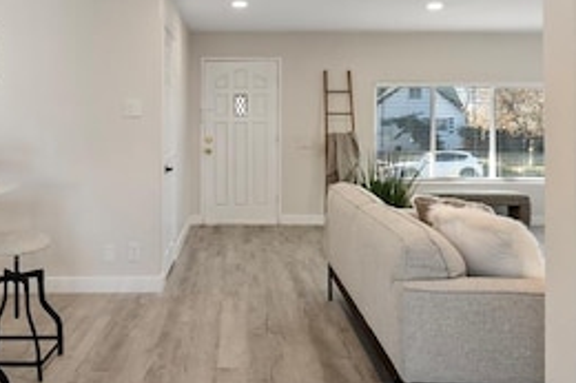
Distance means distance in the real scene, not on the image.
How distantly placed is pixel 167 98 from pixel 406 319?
10.9 ft

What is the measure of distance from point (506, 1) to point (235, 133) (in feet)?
11.4

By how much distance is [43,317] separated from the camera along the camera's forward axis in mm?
4144

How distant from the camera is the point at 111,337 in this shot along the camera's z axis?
382 centimetres

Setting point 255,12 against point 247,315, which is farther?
point 255,12

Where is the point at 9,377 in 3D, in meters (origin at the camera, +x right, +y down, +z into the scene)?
(-1.41, 0.93, 3.22)

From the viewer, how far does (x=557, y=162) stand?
5.83 feet

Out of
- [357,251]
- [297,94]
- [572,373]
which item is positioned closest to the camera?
[572,373]

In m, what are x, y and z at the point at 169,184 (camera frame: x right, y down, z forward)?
(-1.05, -0.08, 5.48)

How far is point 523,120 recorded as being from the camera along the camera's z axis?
8395 mm

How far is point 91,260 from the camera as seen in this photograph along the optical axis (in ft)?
15.6

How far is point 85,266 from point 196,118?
337cm

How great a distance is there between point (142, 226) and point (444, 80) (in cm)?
487

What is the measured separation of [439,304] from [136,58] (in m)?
3.03

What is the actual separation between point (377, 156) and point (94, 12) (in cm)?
453

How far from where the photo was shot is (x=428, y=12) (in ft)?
21.4

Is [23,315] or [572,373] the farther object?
[23,315]

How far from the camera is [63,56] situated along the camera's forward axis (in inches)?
179

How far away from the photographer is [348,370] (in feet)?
11.3

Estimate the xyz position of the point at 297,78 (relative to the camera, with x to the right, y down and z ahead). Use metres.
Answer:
(0.10, -1.45, 7.90)

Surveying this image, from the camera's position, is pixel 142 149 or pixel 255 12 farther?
pixel 255 12

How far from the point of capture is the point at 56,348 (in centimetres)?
355

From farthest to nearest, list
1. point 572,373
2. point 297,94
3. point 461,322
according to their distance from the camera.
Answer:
point 297,94 > point 461,322 > point 572,373
